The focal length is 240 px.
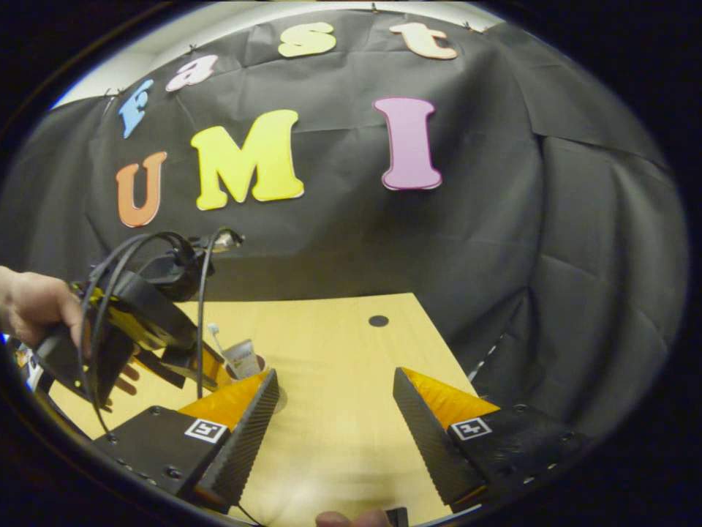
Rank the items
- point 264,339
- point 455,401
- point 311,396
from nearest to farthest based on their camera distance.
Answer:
point 455,401, point 311,396, point 264,339

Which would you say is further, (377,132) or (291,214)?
(291,214)

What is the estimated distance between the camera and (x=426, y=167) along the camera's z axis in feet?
1.772

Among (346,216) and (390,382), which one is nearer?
(390,382)

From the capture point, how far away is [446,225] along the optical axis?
608 millimetres

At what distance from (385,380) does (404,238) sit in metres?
0.417

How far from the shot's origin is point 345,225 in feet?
2.054

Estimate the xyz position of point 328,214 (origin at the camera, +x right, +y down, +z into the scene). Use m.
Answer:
(-0.059, -0.149, 0.617)

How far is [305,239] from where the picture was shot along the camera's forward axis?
641mm

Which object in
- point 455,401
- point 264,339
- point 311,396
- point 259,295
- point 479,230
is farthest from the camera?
point 259,295

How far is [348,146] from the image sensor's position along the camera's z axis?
555mm

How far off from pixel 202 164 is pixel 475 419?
0.845 m

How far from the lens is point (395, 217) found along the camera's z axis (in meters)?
0.612

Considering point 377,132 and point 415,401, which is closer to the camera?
point 415,401

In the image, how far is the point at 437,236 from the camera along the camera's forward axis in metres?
0.625

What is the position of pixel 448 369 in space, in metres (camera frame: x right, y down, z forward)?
(0.205, 0.246, 0.408)

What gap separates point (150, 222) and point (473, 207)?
1.065 m

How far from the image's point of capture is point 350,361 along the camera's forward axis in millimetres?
449

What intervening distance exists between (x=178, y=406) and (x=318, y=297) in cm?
52.8

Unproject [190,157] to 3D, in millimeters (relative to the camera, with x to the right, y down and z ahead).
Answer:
(-518, -402, 559)

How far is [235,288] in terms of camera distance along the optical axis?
0.677 meters

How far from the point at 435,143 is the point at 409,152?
0.080 meters

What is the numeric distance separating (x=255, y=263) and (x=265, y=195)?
0.750 ft
